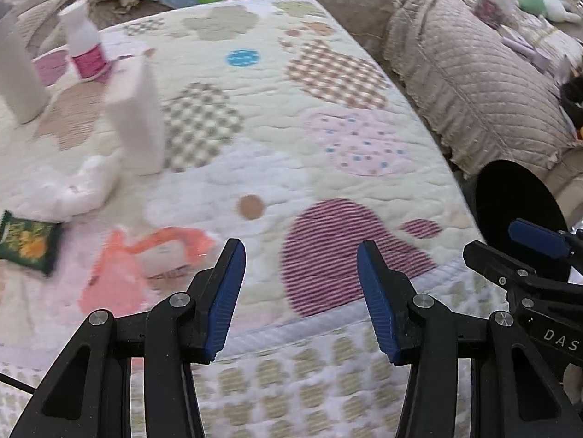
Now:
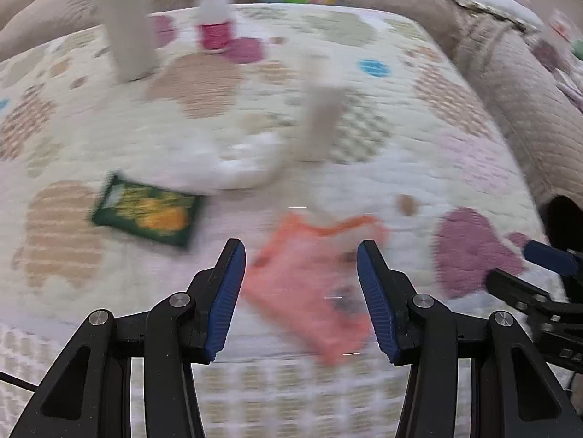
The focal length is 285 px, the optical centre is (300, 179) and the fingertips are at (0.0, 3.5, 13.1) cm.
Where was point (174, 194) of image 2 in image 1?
[42, 224]
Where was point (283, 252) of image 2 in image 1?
[105, 272]
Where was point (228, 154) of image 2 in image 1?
[71, 182]
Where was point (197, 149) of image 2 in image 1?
[45, 183]
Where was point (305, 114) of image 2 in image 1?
[115, 132]
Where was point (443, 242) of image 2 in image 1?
[299, 245]
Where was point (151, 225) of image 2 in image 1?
[26, 254]
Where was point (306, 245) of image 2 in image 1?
[120, 264]
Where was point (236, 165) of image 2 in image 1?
[75, 192]
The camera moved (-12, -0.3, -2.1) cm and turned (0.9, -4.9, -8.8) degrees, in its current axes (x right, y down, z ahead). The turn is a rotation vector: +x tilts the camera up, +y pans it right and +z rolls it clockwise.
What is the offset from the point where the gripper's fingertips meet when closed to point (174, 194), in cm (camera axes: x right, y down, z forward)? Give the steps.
Same point in image 1: (42, 224)
Lens distortion: too large to triangulate
Depth by eye ≈ 21.4 cm
Right of the camera ≈ -10.1 cm
Down from the camera ≈ 1.2 cm
From the fingertips = (right, down, depth) - fingertips = (-10.1, 1.2, 21.4) - (0.0, 3.5, 13.1) = (-10.1, -2.3, 8.3) cm
Between the fingers? no
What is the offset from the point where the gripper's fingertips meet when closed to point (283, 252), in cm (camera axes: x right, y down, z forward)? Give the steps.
Same point in image 1: (105, 272)
Lens distortion: too large to triangulate
Depth by eye ≈ 18.8 cm
Right of the camera = (x - centre x) × depth / focal length = (283 - 300) × 18.8 / 285 = -1.1 cm
Down from the camera = (y - centre y) × depth / focal length = (252 - 179) × 18.8 / 285 = 4.8 cm
From the fingertips = (right, down, depth) - fingertips = (-1.1, 4.8, 18.8) - (0.0, 3.5, 13.1) = (-1.1, 1.3, 5.7) cm
Between the fingers? no
